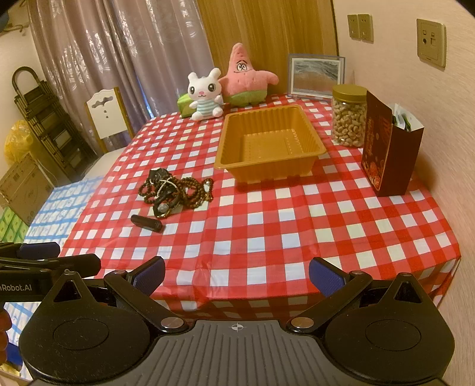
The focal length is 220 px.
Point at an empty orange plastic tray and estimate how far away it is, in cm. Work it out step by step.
Position in the image: (261, 169)
Edge pixels: (216, 153), (318, 135)
Span in the image = √((318 − 216)² + (153 − 135)²) = 104 px
True span ≈ 21.2 cm
Distance from the camera = focal length × true span ÷ span in the image = 220 × 21.2 ÷ 104 = 44.8 cm
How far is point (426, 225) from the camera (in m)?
0.278
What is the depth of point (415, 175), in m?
0.359
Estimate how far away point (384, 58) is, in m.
0.376
